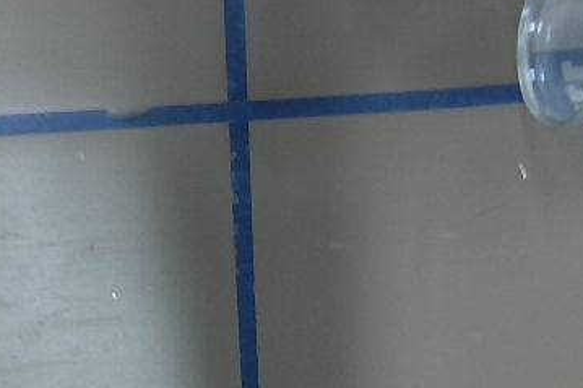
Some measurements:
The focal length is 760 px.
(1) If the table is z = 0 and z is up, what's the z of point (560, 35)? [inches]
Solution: Its height is 1.1 inches.
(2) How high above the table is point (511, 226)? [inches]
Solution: It's 0.0 inches up.
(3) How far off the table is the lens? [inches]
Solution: The camera is at 15.2 inches.
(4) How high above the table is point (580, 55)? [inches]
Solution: It's 1.6 inches up.
